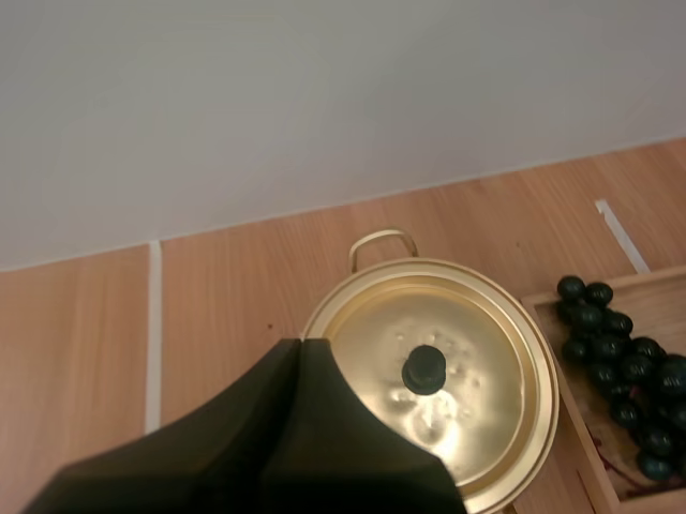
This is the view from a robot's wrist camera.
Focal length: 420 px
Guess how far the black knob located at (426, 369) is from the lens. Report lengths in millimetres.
The camera is 249 mm from the black knob located at (426, 369).
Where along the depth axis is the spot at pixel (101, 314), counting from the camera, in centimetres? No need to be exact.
39 cm.
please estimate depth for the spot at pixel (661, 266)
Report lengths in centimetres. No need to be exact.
38 cm from the camera.
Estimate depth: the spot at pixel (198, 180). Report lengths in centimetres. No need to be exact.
Roughly 37 cm from the viewpoint.
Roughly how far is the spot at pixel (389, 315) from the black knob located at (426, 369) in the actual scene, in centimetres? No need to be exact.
About 6 cm, straight-line.
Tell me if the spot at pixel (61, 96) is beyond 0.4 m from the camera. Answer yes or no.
No
